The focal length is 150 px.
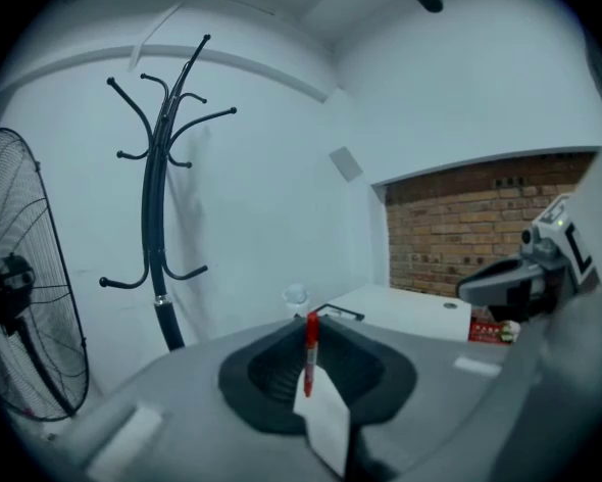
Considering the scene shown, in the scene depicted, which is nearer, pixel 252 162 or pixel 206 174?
pixel 206 174

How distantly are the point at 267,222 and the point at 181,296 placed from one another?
460 millimetres

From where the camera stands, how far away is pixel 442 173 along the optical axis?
0.641m

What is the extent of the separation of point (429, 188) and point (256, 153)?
3.166ft

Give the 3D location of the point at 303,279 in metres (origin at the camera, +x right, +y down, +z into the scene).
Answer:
(0.013, 0.195, 0.768)

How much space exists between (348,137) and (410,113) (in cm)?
39.4

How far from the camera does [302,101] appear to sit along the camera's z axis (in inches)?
31.56

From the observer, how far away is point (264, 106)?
2.161 feet

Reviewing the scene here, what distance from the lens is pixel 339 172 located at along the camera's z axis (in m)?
0.951

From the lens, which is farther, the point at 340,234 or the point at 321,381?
the point at 340,234

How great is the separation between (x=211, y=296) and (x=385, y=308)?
711 mm

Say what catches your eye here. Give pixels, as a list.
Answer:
- red pen (309, 351)

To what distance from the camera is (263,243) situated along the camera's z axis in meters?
0.660

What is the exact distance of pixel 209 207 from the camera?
53.9 centimetres

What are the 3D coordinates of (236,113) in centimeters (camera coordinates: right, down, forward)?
(-31.0, -60.3, 57.8)

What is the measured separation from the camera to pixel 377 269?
2.967 ft

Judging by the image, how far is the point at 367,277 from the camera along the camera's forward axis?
2.973 ft

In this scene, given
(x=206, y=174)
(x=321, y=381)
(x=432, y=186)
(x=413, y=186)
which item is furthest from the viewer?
(x=413, y=186)
